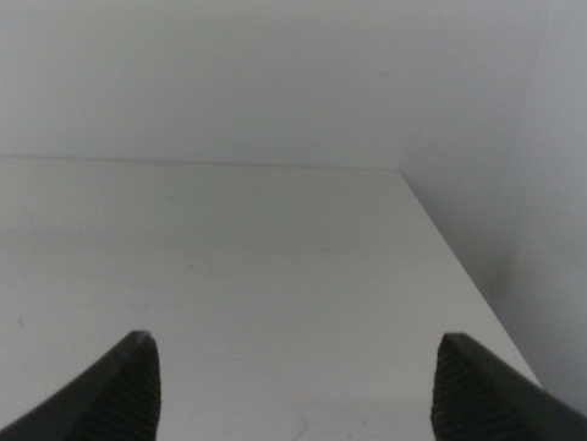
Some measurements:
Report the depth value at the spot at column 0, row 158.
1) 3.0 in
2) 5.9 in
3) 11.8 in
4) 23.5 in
4
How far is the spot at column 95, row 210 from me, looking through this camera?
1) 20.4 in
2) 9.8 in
1
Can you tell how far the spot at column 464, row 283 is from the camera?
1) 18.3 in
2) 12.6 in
1
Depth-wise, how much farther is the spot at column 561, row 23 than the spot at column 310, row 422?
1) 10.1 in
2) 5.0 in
1
